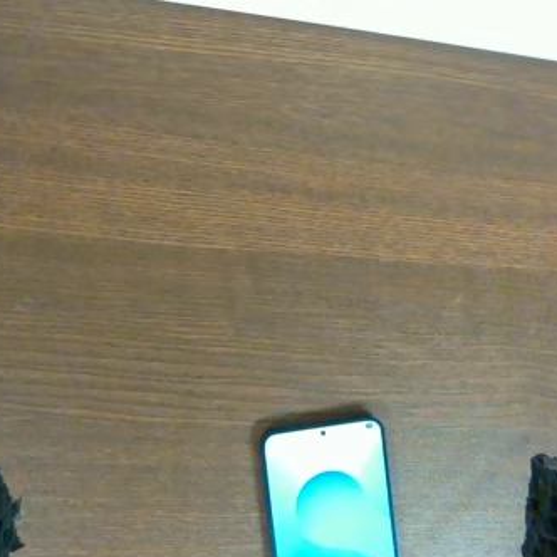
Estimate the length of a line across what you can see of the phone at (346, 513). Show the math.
True span ~ 7.4 cm
Edge pixels: (271, 521), (391, 509)
Span in pixels = sqrt((391 - 271)**2 + (521 - 509)**2) = 121 px
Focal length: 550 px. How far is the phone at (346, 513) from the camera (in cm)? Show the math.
Depth = focal length * true span / span in pixels = 550 * 7.4 / 121 = 33.6 cm
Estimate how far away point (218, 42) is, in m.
0.34
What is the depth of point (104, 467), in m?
0.31
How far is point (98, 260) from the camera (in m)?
0.32
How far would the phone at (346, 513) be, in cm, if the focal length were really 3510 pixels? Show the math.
Depth = focal length * true span / span in pixels = 3510 * 7.4 / 121 = 214.7 cm
